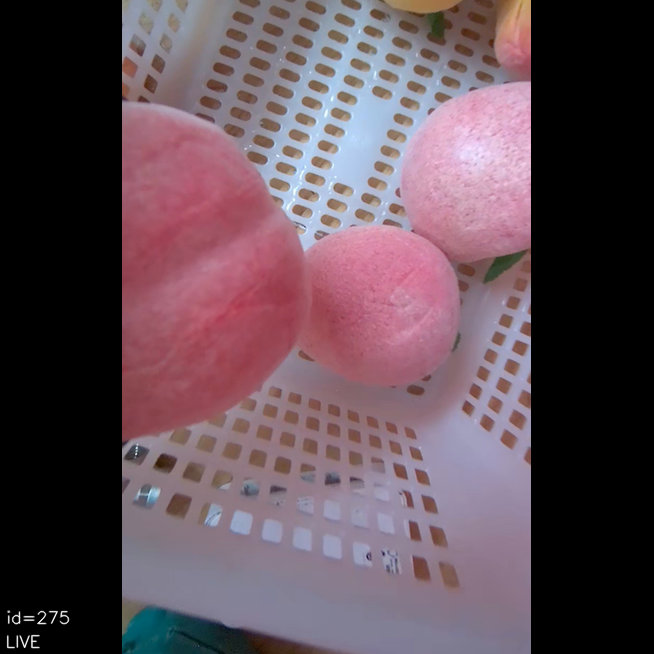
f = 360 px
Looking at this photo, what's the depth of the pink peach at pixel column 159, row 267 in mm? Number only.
67

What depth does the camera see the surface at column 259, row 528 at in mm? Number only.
135

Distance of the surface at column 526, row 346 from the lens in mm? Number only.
186

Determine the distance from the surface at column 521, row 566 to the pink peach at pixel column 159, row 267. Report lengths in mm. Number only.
161

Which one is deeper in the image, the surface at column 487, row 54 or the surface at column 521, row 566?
surface at column 487, row 54

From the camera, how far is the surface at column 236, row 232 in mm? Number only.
74

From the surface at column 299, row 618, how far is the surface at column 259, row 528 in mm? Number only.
27

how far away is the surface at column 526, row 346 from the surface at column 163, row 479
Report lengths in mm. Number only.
162

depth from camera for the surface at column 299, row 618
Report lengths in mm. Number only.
130

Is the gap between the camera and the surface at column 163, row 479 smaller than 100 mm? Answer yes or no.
no

